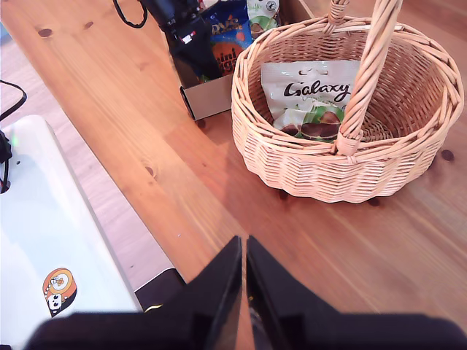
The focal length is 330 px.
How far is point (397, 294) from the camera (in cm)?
33.0
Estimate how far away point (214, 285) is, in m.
0.090
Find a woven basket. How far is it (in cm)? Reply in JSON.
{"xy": [406, 102], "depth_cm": 38.4}
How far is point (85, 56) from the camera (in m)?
0.569
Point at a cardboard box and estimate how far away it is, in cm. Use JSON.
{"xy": [195, 92], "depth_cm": 42.0}
